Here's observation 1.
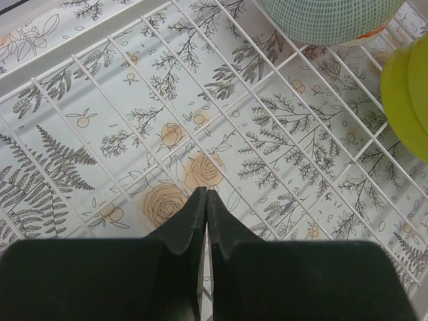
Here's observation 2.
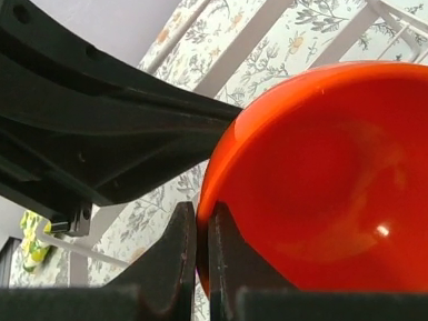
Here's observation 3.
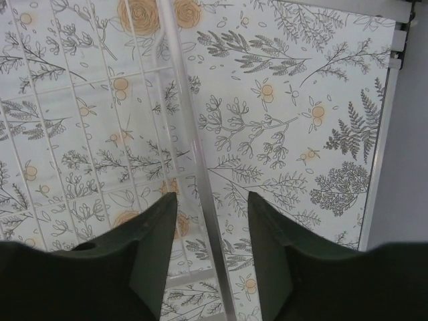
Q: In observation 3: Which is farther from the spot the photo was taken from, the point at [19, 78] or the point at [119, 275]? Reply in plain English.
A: The point at [19, 78] lies farther out.
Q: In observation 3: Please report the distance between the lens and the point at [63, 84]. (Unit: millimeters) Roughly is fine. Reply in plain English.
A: 234 mm or so.
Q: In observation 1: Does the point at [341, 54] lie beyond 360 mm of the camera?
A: no
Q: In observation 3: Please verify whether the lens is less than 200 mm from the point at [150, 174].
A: no
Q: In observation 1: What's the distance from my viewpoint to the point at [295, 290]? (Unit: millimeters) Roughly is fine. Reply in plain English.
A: About 30 mm from the camera.
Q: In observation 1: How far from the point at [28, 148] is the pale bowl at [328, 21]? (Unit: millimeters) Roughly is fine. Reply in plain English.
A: roughly 229 mm
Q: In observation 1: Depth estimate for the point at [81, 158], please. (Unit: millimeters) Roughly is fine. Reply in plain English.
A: 188 mm, roughly.
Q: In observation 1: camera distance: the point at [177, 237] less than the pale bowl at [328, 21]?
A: yes
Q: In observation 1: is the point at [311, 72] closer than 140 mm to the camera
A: no
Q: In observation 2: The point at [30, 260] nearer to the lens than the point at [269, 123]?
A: no
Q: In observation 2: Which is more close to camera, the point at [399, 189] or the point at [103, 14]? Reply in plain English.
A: The point at [399, 189] is closest.
